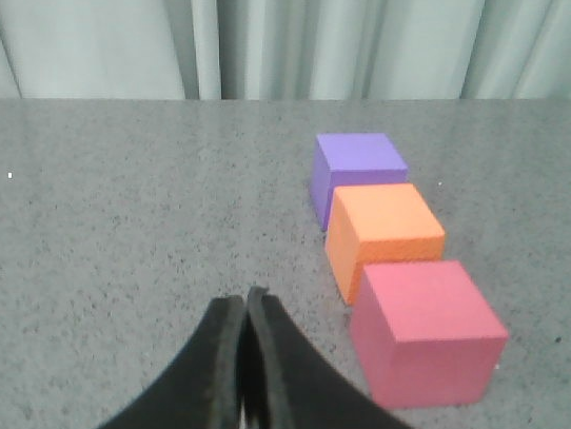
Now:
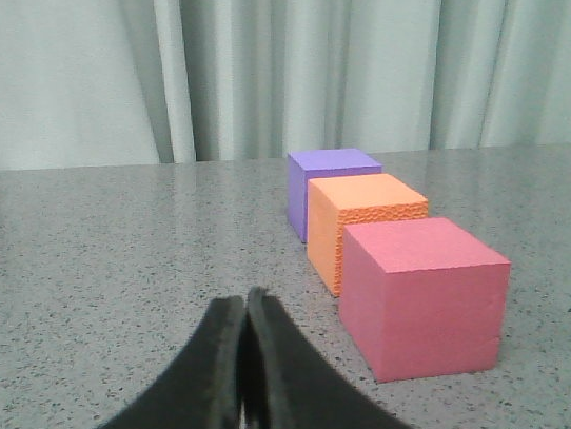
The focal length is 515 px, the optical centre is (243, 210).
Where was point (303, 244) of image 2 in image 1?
[323, 232]
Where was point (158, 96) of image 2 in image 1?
[186, 27]
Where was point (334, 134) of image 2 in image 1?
[365, 71]
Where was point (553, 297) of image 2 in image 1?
[544, 323]
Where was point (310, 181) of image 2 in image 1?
[335, 191]
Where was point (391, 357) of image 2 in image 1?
[390, 396]
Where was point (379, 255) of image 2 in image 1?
[392, 315]
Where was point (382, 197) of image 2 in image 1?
[403, 224]
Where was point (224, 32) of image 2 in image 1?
out of view
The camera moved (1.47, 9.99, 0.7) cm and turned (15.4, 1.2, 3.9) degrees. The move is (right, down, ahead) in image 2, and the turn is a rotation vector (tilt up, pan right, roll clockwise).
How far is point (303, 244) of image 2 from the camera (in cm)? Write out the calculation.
Match in image 1: (323, 232)
Lens distortion: small
Corrected for the turn = (323, 232) rotated by (-15.4, -1.2, -3.9) degrees = (322, 370)
Disparity in y = 370 - 244 = 126 px
Pixels from centre = 370 - 210 = 160 px
Depth = (focal length · move down - pixels from centre · move ahead) / disparity = (515 · 9.99 - 160 · 0.7) / 126 = (5144.85 - 112) / 126 = 5032.85 / 126 = 39.9 cm
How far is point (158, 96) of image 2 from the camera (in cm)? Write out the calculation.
Match in image 1: (186, 27)
Lens distortion: small
Corrected for the turn = (186, 27) rotated by (-15.4, -1.2, -3.9) degrees = (171, 176)
Disparity in y = 176 - 96 = 80 px
Pixels from centre = 176 - 210 = -34 px
Depth = (focal length · move down - pixels from centre · move ahead) / disparity = (515 · 9.99 - (-34) · 0.7) / 80 = (5144.85 - (-23.8)) / 80 = 5168.65 / 80 = 64.6 cm
